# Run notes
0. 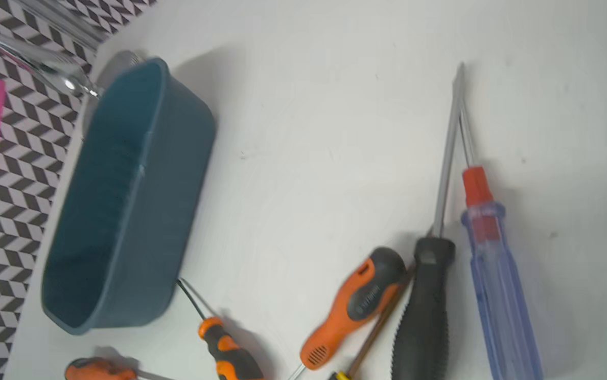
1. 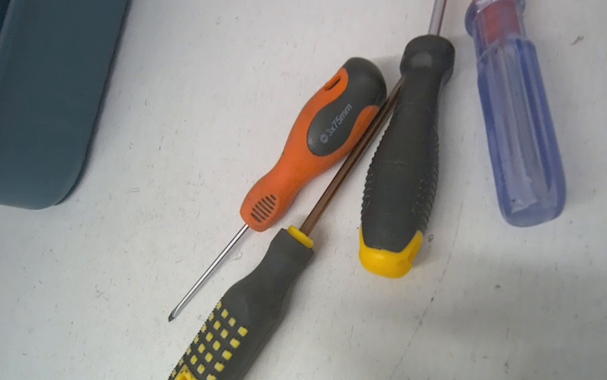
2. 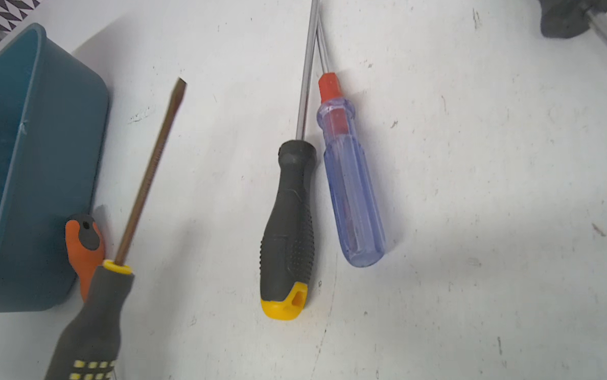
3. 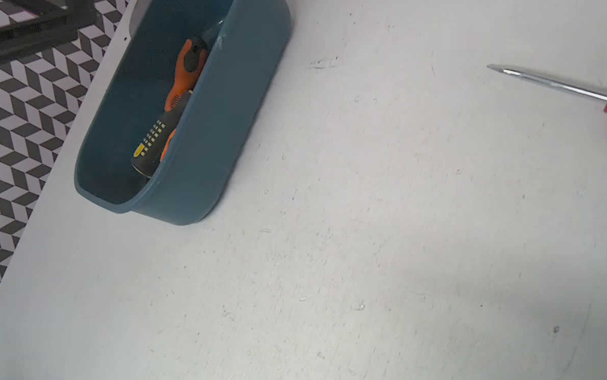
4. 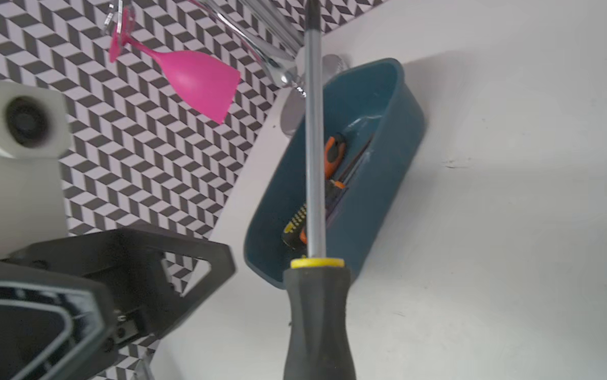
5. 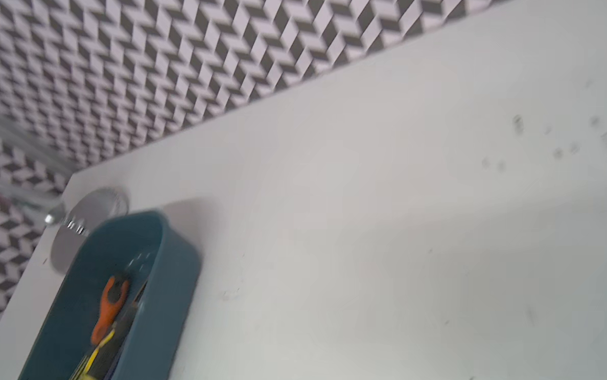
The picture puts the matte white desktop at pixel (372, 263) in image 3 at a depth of 0.200 m.
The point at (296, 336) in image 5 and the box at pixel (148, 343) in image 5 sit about 0.146 m from each other.
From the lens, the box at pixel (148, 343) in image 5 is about 0.310 m away.
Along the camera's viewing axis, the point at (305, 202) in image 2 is 0.176 m out.
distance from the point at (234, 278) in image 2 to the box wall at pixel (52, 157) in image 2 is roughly 0.201 m
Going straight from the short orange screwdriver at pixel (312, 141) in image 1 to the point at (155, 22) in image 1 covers 0.183 m.
